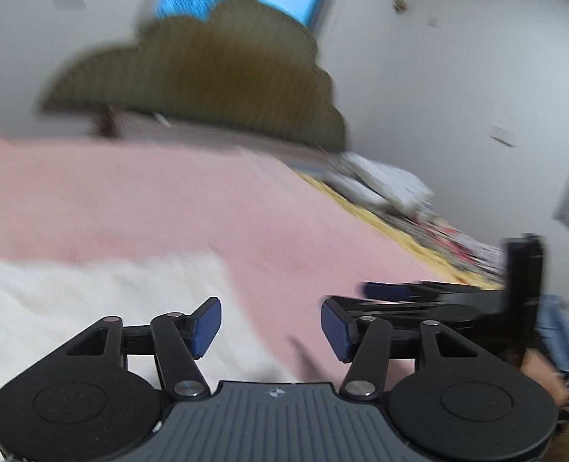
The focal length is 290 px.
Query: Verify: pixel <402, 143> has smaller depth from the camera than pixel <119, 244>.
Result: nope
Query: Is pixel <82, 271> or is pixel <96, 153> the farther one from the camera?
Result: pixel <96, 153>
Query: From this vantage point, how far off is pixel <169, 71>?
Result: 117.2cm
